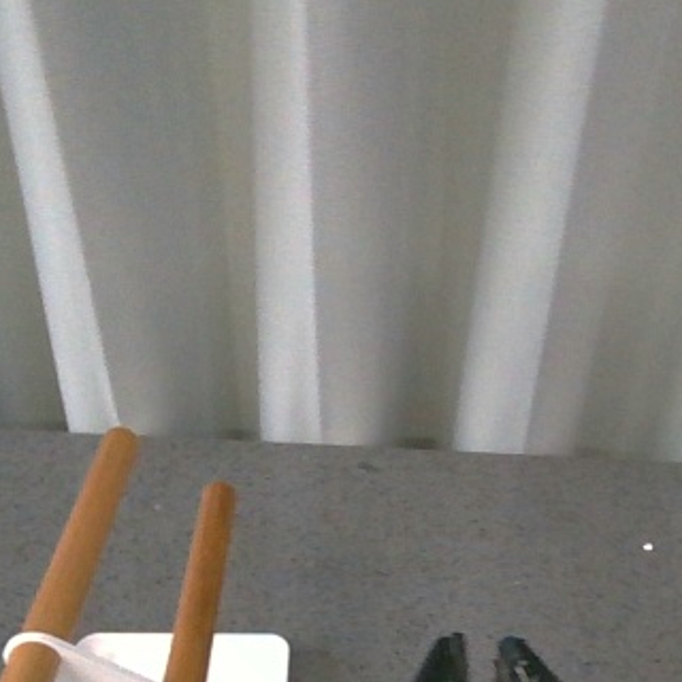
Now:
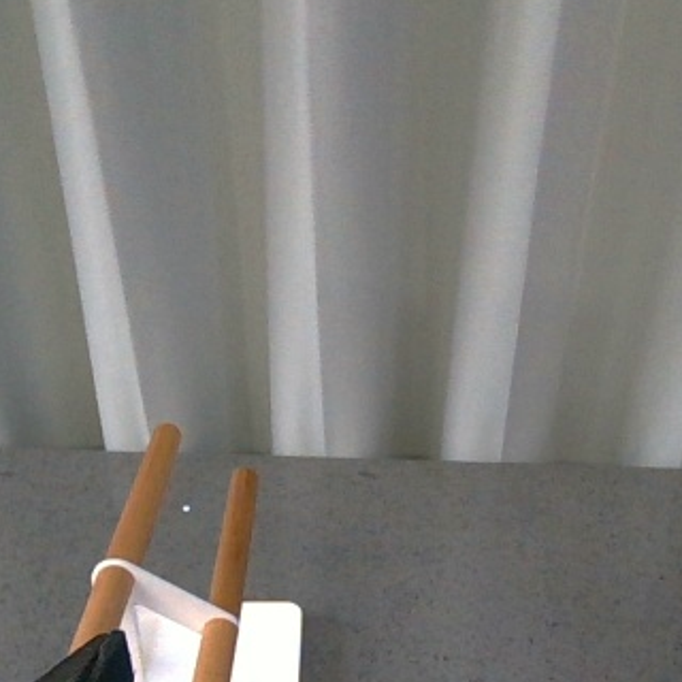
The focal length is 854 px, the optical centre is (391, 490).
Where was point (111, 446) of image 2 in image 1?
[75, 427]
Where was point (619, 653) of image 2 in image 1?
out of view
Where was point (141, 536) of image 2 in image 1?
[73, 598]
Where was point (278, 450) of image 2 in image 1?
[266, 435]
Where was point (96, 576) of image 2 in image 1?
[11, 652]
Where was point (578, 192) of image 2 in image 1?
[631, 142]
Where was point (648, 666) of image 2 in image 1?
out of view
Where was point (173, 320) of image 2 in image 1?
[144, 285]
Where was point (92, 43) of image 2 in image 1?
out of view
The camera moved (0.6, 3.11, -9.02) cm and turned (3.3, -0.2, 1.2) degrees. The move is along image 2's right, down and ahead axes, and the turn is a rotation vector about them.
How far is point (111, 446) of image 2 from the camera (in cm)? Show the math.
Same point in image 1: (75, 427)
Lens distortion: small
With the camera's turn undone = (75, 427) rotated by (-3.3, 0.2, -1.2) degrees = (78, 483)
Parallax in y = 483 - 446 = 37 px
Pixels from centre = 483 - 490 = -7 px
Depth = (focal length · move down - pixels from centre · move ahead) / parallax = (854 · 3.11 - (-7) · (-9.02)) / 37 = (2655.94 - 63.14) / 37 = 2592.8 / 37 = 70.1 cm
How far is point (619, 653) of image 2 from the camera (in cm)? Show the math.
Same point in image 1: out of view, so can't triangulate
Depth ≈ 51.3 cm
